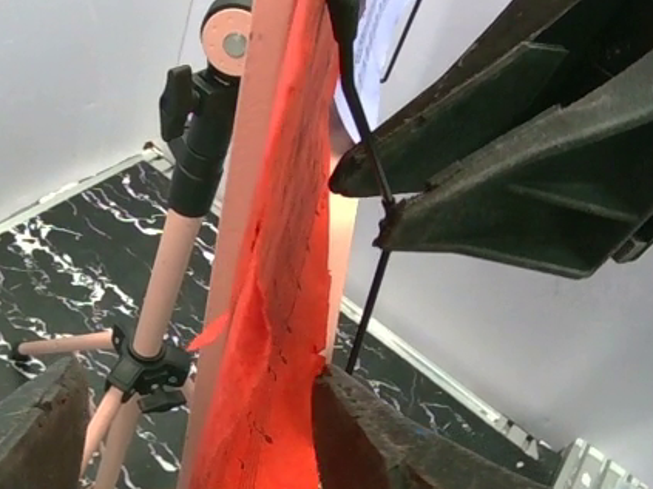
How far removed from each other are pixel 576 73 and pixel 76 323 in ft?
2.182

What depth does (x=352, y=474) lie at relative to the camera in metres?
0.108

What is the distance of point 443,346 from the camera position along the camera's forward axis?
37.47 inches

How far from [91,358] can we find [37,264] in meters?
0.155

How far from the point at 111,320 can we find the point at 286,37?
0.711 metres

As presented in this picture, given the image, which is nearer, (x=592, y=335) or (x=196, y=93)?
(x=196, y=93)

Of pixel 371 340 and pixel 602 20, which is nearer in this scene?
pixel 602 20

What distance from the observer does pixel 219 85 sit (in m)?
0.306

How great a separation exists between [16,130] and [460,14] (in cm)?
51.9

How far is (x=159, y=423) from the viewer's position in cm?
70.1

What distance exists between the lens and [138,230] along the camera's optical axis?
894 millimetres

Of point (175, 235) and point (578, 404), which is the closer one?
point (175, 235)

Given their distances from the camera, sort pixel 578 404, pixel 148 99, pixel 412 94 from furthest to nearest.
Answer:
pixel 148 99, pixel 578 404, pixel 412 94

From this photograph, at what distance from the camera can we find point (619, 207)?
209 millimetres

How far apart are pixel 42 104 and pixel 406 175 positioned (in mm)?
696

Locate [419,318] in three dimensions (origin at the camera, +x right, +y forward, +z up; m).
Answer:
(0.123, 0.952, -0.103)

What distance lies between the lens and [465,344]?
932mm

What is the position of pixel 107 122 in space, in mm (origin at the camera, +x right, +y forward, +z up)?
(-307, 911, 172)

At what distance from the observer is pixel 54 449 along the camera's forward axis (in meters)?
0.110

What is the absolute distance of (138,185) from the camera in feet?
3.147

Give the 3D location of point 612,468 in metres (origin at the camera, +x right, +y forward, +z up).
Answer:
(0.357, 0.900, -0.286)

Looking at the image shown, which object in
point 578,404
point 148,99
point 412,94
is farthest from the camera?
point 148,99

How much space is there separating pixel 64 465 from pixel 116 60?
0.822 metres
